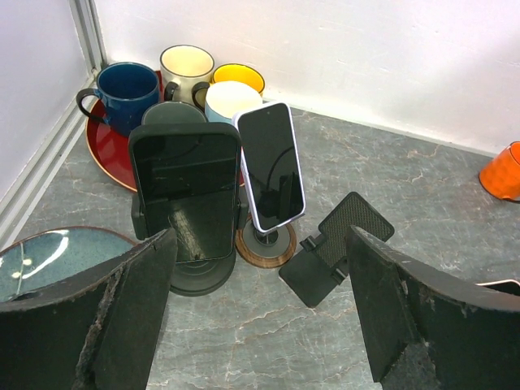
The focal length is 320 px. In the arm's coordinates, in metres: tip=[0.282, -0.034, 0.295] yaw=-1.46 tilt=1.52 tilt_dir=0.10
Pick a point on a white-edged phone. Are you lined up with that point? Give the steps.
White-edged phone: pixel (271, 172)
Where the gripper would land if lowered vertically: (212, 353)
Gap right in the image ≈ 0.043 m
Gap up in the image ≈ 0.175 m
Image right, in the arm's axes = (cos(yaw), sin(yaw)) = (cos(-1.46), sin(-1.46)) = (0.111, -0.994)
Image up, in the arm's axes = (-sin(yaw), cos(yaw)) = (0.994, 0.111)
Move = gap right × image right + gap up × image up = 0.043 × (0.111, -0.994) + 0.175 × (0.994, 0.111) = (0.179, -0.023) m
New position = tip + move = (0.282, -0.034) + (0.179, -0.023) = (0.461, -0.057) m
Distance to move = √(0.179² + (-0.023)²) = 0.180 m
Lined up (within 0.02 m)? 0.180 ≥ 0.02, so no
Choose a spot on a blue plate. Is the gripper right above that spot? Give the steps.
Blue plate: pixel (41, 260)
Where the gripper would land if lowered vertically: (212, 353)
Gap right in the image ≈ -0.216 m
Gap up in the image ≈ 0.089 m
Image right, in the arm's axes = (cos(yaw), sin(yaw)) = (cos(-1.46), sin(-1.46)) = (0.111, -0.994)
Image up, in the arm's axes = (-sin(yaw), cos(yaw)) = (0.994, 0.111)
Move = gap right × image right + gap up × image up = -0.216 × (0.111, -0.994) + 0.089 × (0.994, 0.111) = (0.064, 0.225) m
New position = tip + move = (0.282, -0.034) + (0.064, 0.225) = (0.346, 0.191) m
Distance to move = √(0.064² + 0.225²) = 0.234 m
Lined up (within 0.02 m)? 0.234 ≥ 0.02, so no
